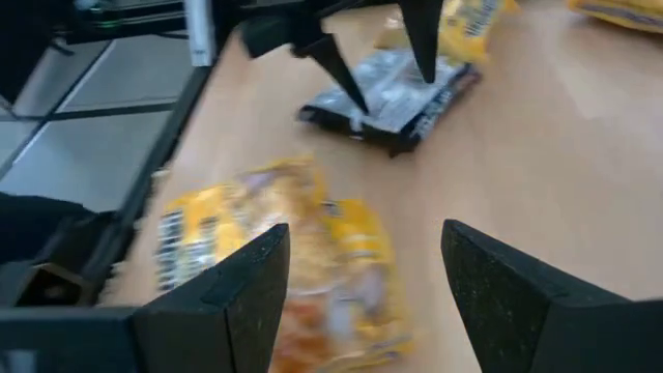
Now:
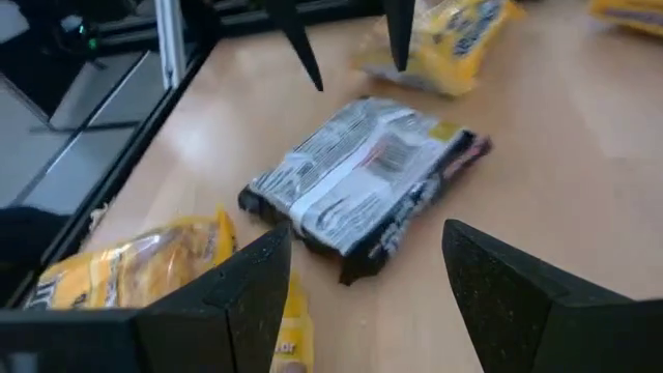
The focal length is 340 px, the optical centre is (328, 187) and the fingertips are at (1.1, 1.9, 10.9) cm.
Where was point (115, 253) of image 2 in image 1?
[224, 188]
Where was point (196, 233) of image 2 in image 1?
[297, 169]
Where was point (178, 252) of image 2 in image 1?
[292, 181]
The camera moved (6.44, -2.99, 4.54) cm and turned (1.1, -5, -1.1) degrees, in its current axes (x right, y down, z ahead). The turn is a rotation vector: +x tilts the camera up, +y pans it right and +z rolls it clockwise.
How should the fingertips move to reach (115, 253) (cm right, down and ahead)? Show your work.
Match in image 1: (224, 188)
Lens distortion: small
Corrected for the turn = (224, 188) rotated by (-1.1, 5, 1.1) degrees = (256, 193)
Shift in x = 256 - 115 = 141 px
Pixels from centre = 256 - 328 = -72 px
Depth = (focal length × move right - pixels from centre × move ahead) / shift = (340 × 6.44 - (-72) × 4.54) / 141 = (2189.6 - (-326.88)) / 141 = 2516.48 / 141 = 17.8 cm
Right of the camera ≈ -11.3 cm
Down from the camera ≈ 3.5 cm
From the fingertips = (right, down, depth) - fingertips = (-11.3, 3.5, 17.8) - (1.1, 1.9, 10.9) = (-12.4, 1.6, 6.9) cm
If I closed now, would that point be between the fingertips? no
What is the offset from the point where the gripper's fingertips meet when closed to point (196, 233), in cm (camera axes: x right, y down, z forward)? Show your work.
Match in image 1: (297, 169)
Lens distortion: small
Corrected for the turn = (297, 169) rotated by (-1.1, 5, 1.1) degrees = (327, 175)
Shift in x = 327 - 196 = 131 px
Pixels from centre = 327 - 328 = -1 px
Depth = (focal length × move right - pixels from centre × move ahead) / shift = (340 × 6.44 - (-1) × 4.54) / 131 = (2189.6 - (-4.54)) / 131 = 2194.14 / 131 = 16.7 cm
Right of the camera = (x - centre x) × depth / focal length = (196 - 328) × 16.7 / 340 = -6.5 cm
Down from the camera = (y - centre y) × depth / focal length = (233 - 187) × 16.7 / 340 = 2.3 cm
From the fingertips = (right, down, depth) - fingertips = (-6.5, 2.3, 16.7) - (1.1, 1.9, 10.9) = (-7.6, 0.4, 5.8) cm
If I closed now, would that point be between the fingertips? no
